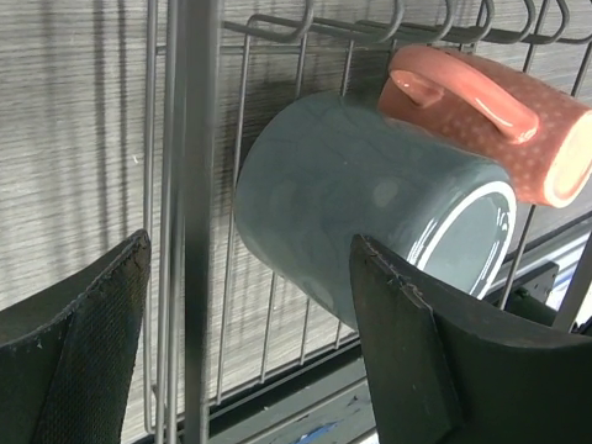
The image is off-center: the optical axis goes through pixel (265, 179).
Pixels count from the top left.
Estimate the camera-relative 3D coordinates of the mug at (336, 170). Units: millimetres. Axes: x right, y down, z forward. (26, -3, 181)
